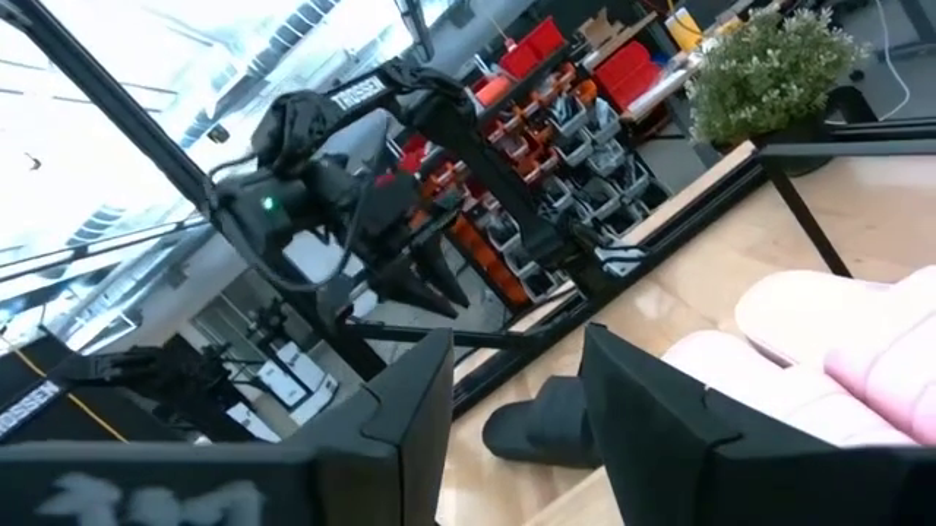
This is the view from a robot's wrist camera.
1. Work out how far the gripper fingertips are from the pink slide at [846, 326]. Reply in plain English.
Measured at the fingertips, my distance to the pink slide at [846, 326] is 27 centimetres.
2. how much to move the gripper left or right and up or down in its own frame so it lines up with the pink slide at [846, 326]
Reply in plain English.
The in-plane displacement from the gripper axis to the pink slide at [846, 326] amounts to 21 centimetres right and 7 centimetres down.
